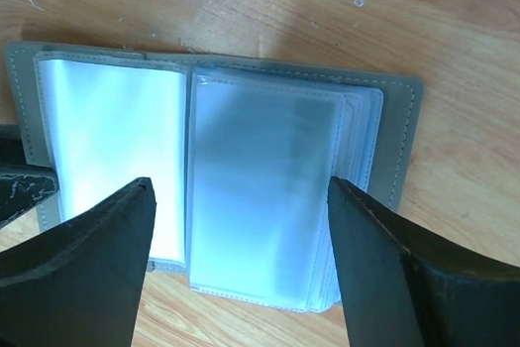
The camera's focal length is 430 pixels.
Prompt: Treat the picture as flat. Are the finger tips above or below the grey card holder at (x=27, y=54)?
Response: below

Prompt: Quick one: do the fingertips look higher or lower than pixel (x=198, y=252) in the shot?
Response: higher

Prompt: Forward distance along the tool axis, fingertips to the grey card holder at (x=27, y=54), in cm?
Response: 5.2cm

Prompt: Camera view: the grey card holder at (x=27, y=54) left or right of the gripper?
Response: left

